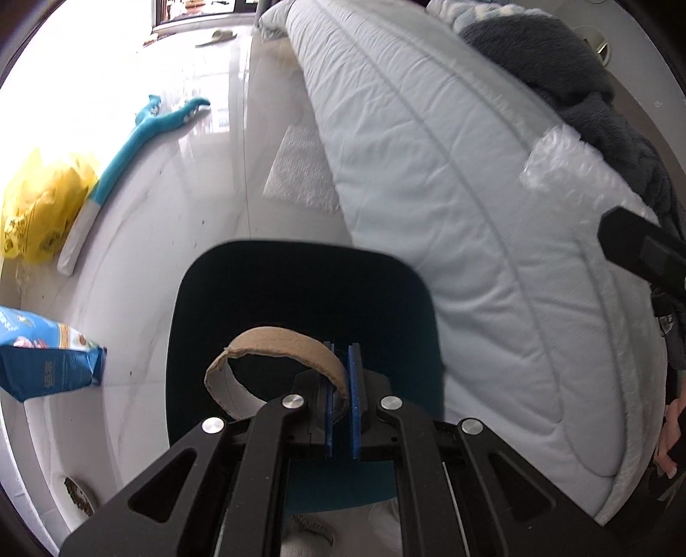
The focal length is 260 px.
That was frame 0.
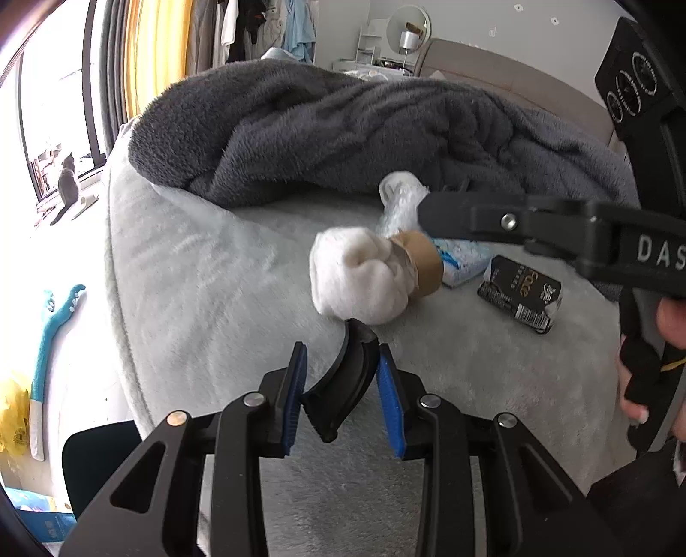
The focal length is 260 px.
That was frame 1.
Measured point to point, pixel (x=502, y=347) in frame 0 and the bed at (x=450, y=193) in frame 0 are 4.8 inches apart.
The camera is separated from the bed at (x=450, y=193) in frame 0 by 7.4 inches.
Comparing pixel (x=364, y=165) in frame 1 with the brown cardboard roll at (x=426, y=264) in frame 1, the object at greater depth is pixel (x=364, y=165) in frame 1.
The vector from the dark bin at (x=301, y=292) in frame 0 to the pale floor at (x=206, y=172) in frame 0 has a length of 19.9 inches.
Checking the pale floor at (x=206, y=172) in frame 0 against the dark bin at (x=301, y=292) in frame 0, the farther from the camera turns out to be the pale floor.
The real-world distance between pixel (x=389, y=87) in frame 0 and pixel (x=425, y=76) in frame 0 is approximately 1.9 inches.
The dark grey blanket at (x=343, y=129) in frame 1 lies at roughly 8.7 inches from the camera.
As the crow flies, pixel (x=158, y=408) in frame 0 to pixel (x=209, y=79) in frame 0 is 41.5 inches.
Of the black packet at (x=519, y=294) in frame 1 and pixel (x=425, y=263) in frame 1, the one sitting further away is the black packet at (x=519, y=294) in frame 1.
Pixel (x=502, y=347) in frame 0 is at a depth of 6.2 inches.
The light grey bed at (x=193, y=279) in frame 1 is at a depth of 6.4 inches.
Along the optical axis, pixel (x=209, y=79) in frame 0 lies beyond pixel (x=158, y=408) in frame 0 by 12.7 inches.
